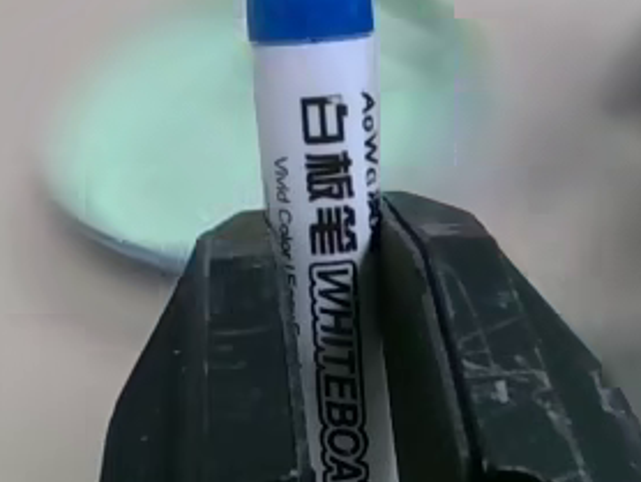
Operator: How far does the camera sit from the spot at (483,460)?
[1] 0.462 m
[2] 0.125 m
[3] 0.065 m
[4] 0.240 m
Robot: [3]
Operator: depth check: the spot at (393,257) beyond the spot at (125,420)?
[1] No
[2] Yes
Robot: [2]
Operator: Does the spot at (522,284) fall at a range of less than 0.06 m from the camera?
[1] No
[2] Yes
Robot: [1]
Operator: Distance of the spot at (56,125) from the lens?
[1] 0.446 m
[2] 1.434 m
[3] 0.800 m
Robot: [1]
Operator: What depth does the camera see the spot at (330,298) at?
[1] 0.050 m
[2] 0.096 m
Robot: [2]
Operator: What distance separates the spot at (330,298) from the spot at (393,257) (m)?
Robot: 0.009 m
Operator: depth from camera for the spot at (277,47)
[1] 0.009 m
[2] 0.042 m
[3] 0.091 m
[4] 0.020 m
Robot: [3]
